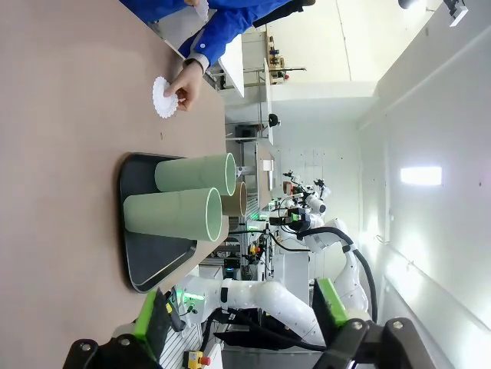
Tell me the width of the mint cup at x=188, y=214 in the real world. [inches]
2.8in
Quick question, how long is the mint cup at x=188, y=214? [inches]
6.7in
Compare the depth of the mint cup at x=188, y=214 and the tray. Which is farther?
The tray
